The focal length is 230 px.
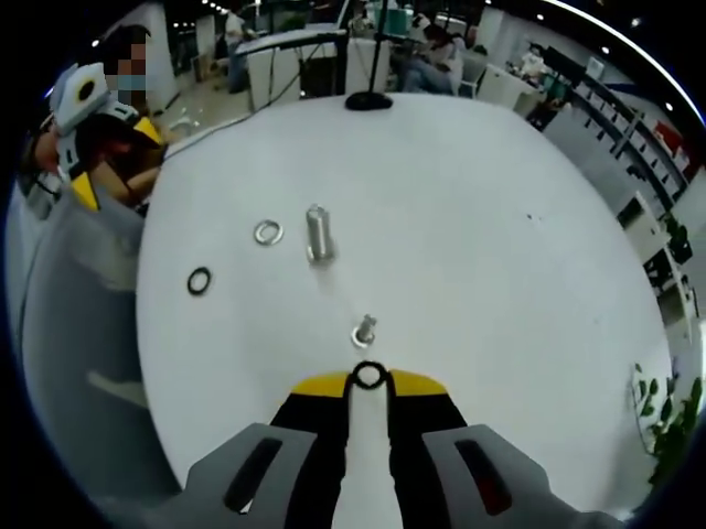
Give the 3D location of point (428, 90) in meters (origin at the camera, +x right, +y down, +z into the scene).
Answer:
(0.601, -1.587, 1.568)

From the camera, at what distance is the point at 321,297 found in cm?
22.2

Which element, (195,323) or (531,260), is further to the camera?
(531,260)

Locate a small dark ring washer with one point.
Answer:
[368, 375]

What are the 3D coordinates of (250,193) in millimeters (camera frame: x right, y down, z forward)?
(-149, -104, 282)

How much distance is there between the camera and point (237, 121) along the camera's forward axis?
38.4cm

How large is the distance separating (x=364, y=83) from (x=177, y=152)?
193.3 centimetres

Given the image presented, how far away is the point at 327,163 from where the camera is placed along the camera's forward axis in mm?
320

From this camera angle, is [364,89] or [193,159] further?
[364,89]

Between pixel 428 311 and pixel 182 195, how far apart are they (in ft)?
1.26

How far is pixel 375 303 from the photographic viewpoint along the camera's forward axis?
0.22 meters

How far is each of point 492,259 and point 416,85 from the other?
2042 millimetres

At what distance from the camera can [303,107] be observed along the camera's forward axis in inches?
16.72

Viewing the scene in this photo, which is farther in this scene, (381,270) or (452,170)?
(452,170)

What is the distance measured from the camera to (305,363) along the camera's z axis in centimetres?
19.1

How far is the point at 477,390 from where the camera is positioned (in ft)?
0.61

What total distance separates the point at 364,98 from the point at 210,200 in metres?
0.38

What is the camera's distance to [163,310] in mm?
194
